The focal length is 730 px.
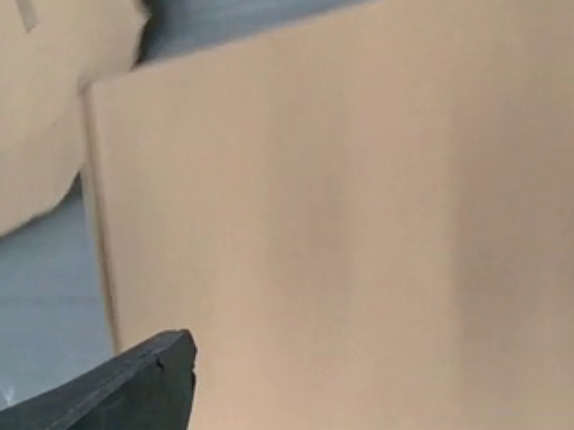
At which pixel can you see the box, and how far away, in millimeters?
[375,192], 291 millimeters

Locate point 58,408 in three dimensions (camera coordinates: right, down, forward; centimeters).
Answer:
(-3.1, 2.7, 10.5)

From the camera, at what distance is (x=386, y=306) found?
28.7cm

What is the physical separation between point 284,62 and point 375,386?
14.0 cm

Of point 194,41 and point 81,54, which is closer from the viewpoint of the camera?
point 194,41

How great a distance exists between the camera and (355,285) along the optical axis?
0.969ft

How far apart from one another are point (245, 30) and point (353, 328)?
184mm

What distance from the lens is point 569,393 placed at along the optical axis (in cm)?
24.8

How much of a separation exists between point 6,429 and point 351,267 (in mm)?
208

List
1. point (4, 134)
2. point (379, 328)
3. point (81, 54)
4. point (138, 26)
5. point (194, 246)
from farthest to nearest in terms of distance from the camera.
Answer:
point (4, 134)
point (81, 54)
point (138, 26)
point (194, 246)
point (379, 328)

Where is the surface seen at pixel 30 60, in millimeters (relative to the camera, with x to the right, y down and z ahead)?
(-155, -94, 487)

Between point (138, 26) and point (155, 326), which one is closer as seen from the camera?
point (155, 326)

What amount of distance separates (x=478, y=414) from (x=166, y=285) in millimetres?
158

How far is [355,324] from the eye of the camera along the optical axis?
0.969 feet

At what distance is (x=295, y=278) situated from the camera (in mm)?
310

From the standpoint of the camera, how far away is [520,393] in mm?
257

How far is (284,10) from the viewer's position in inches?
15.27

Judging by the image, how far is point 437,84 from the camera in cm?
27.9
